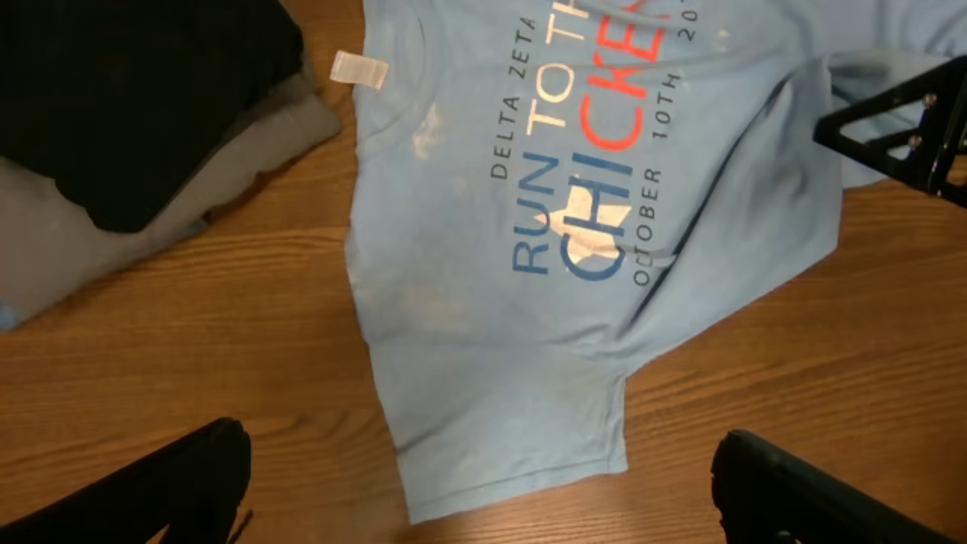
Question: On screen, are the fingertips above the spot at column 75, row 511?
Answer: Yes.

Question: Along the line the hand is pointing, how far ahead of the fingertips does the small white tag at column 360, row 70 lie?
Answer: 0.386 metres.

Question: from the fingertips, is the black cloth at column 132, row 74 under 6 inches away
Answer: No.

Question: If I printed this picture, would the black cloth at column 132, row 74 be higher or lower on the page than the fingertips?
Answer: Higher.

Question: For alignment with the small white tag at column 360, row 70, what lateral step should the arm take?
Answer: Left 0.108 metres.

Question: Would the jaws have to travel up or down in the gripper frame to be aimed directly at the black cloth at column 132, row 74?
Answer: Up.

